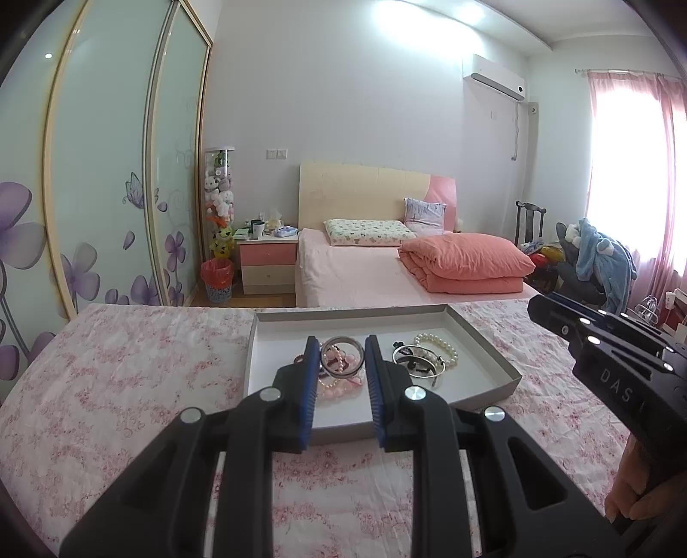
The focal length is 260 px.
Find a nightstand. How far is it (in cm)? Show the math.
Pixel: (268, 260)
Opposite edges: (267, 236), (270, 294)
Span in pixels = √((270 - 267)² + (294 - 236)²) = 58 px
Actual span ≈ 46.0 cm
Distance = focal length · actual span / span in pixels = 260 · 46.0 / 58 = 206.2 cm
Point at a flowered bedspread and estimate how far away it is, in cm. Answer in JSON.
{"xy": [123, 368], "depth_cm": 26.0}
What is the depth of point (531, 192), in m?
2.427
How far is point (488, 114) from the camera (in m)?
2.125
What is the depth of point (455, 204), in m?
2.346
